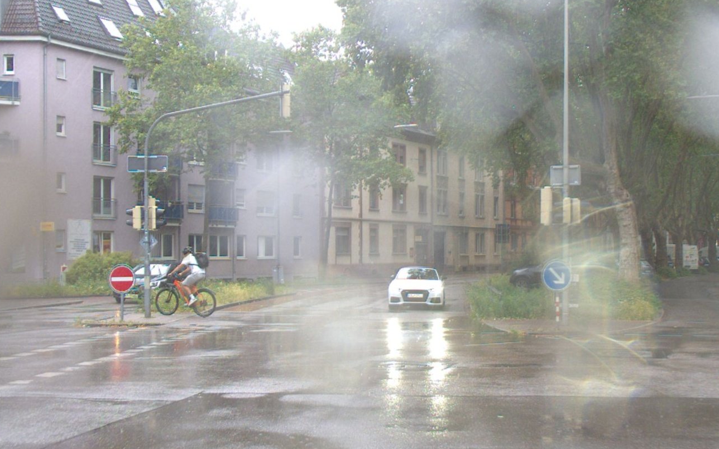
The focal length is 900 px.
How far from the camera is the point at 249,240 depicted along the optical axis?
192 feet

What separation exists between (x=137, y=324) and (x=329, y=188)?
146 ft

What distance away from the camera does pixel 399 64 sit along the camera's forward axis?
33515mm

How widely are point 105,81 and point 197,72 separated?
24.0 feet

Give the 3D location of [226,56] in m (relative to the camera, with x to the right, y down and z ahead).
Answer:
(-7.28, -8.83, 50.16)

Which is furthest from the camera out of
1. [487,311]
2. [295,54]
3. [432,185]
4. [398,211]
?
[432,185]

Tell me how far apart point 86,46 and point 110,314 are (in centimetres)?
2917

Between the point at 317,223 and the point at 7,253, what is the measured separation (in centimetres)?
2419

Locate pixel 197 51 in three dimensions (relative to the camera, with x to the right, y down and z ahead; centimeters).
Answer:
(-812, -829, 4584)

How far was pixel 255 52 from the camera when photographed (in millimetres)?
51268

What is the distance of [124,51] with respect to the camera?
49.5 meters

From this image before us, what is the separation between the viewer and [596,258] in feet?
62.8

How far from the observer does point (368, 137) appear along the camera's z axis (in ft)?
197

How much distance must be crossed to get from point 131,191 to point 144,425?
3023cm

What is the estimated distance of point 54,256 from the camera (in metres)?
45.9

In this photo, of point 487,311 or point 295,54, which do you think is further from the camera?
point 295,54

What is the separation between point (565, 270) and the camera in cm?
1927

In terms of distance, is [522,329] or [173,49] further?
[173,49]

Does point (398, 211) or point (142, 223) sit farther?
point (398, 211)

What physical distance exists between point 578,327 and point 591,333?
1.04 feet

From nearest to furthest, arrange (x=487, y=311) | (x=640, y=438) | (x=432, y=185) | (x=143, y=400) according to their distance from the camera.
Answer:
(x=640, y=438) → (x=143, y=400) → (x=487, y=311) → (x=432, y=185)

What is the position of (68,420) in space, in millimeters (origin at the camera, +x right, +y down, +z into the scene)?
(-6753, 4338, 21118)

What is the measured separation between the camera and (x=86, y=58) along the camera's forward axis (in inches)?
1883
